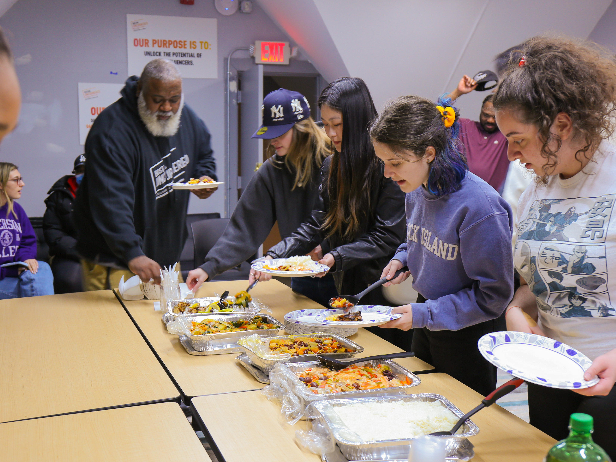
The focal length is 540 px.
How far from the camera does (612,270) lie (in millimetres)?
1186

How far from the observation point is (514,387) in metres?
1.18

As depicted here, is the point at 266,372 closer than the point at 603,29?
Yes

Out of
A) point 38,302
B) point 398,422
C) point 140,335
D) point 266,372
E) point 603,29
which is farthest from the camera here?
point 603,29

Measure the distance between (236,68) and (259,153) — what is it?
1.06 metres

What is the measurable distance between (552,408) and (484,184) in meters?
0.63

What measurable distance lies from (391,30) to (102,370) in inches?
137

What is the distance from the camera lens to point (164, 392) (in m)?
1.48

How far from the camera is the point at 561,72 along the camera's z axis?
1223 millimetres

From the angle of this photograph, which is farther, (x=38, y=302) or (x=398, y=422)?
(x=38, y=302)

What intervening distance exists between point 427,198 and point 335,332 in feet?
1.95

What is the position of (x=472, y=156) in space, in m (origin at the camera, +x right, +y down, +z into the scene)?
(1.09, -0.50, 3.60)

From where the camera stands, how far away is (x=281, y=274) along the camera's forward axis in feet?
7.01

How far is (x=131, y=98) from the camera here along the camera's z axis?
270 centimetres

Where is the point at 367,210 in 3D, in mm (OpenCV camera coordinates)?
(244, -83, 2249)

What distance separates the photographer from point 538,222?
4.43 ft

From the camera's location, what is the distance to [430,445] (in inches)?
35.8

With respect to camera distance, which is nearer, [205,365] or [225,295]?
[205,365]

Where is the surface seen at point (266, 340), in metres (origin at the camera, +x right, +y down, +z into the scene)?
(-0.13, 0.34, 1.71)

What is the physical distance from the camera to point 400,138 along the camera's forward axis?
1.59 meters

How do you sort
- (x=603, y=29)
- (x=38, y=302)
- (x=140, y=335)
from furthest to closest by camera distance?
(x=603, y=29), (x=38, y=302), (x=140, y=335)

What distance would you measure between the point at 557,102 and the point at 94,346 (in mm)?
1586

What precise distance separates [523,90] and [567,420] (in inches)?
31.9
